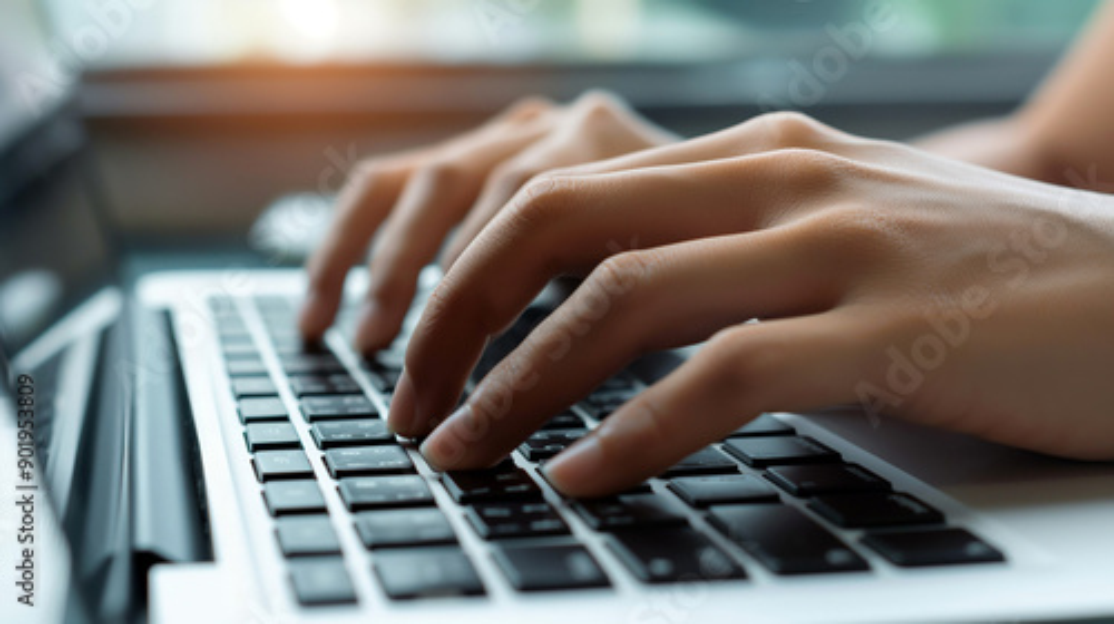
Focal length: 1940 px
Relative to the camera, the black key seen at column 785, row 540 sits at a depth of 27 cm.
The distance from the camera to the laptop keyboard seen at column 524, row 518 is 28 cm.
